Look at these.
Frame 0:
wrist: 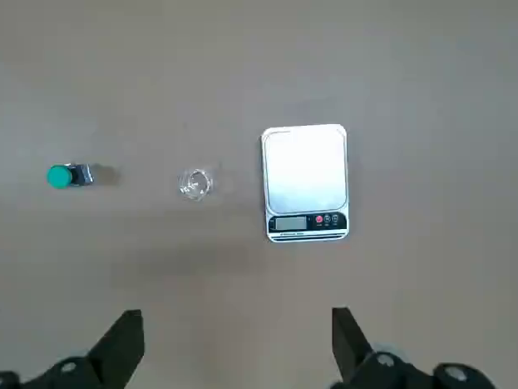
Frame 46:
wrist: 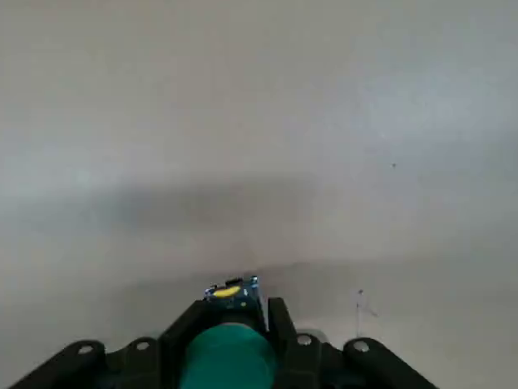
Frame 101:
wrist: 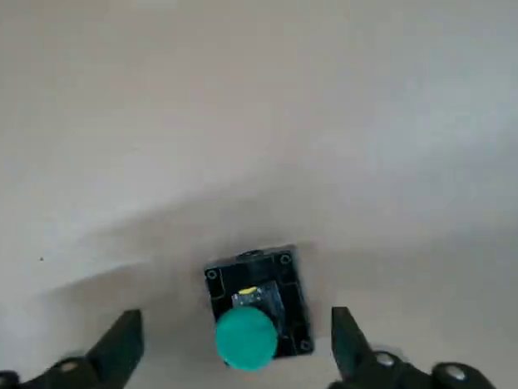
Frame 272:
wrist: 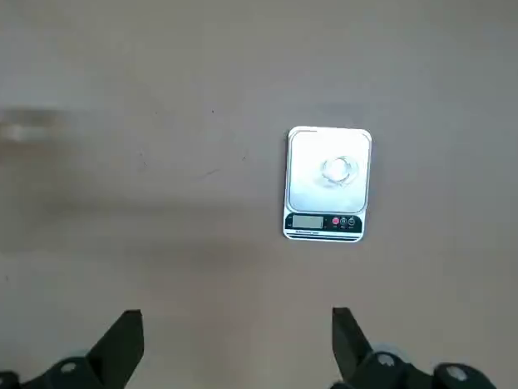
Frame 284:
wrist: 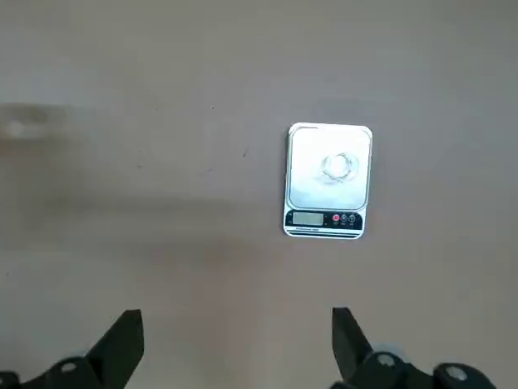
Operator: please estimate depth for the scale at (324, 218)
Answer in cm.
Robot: Roughly 58.2 cm from the viewpoint.
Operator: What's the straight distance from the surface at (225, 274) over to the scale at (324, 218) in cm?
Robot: Approximately 21.6 cm.
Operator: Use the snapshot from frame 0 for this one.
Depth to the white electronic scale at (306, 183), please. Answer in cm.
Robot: About 56.1 cm.
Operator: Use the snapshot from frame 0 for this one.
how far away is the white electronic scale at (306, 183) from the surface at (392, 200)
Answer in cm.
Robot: Somewhere around 16.8 cm.
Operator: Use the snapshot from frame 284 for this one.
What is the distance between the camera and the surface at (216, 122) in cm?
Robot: Looks like 58.6 cm.
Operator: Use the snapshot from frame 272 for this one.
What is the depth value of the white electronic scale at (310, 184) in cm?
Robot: Around 56.9 cm.
